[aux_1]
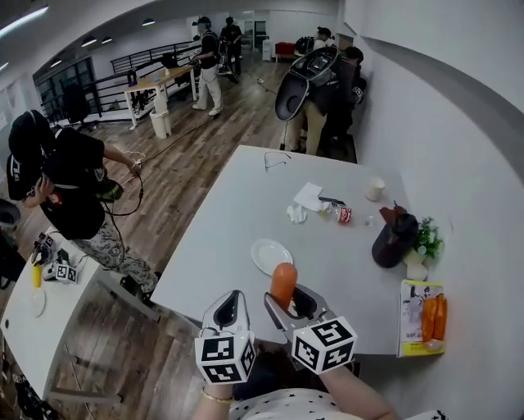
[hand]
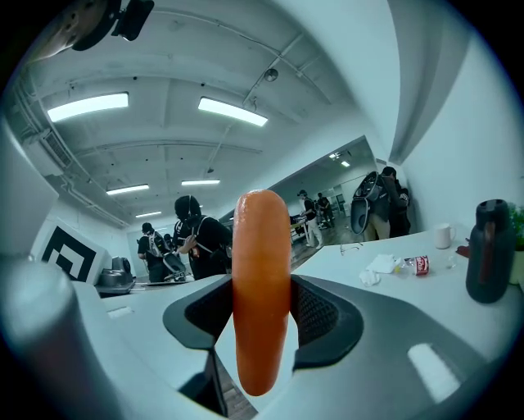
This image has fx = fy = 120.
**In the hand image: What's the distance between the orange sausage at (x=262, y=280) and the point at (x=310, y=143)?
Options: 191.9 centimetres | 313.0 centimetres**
313.0 centimetres

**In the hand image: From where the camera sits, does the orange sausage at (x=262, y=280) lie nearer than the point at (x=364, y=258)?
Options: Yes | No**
Yes

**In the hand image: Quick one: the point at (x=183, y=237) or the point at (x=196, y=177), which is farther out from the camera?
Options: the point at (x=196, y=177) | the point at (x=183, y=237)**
the point at (x=196, y=177)

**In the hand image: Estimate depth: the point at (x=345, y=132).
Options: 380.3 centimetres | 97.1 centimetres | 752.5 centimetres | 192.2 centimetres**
192.2 centimetres

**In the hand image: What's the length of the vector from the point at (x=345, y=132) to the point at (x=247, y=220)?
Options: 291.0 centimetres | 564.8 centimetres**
291.0 centimetres

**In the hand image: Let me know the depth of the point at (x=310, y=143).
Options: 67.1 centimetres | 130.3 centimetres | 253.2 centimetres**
253.2 centimetres

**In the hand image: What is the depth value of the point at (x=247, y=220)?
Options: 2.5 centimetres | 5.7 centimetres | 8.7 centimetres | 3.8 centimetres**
8.7 centimetres

